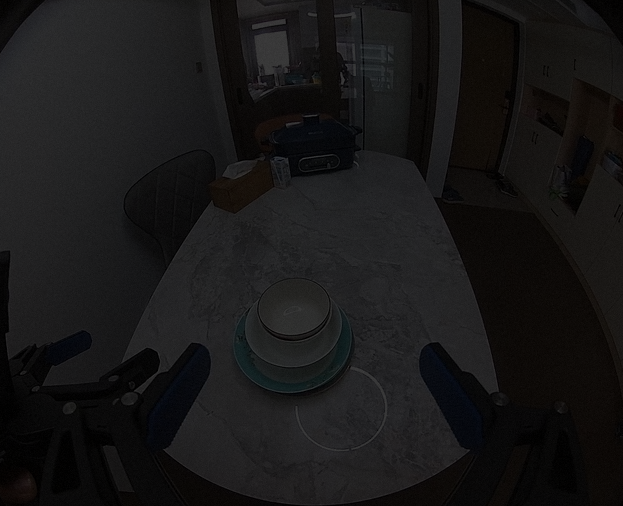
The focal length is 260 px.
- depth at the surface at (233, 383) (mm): 423
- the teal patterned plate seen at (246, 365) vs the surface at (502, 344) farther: surface at (502, 344)
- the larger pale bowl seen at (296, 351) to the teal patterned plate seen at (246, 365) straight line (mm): 104
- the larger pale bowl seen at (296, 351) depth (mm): 381
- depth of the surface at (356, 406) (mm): 375
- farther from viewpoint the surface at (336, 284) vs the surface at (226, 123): surface at (226, 123)
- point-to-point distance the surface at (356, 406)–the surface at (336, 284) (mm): 280
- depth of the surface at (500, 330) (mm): 1141
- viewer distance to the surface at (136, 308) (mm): 1006
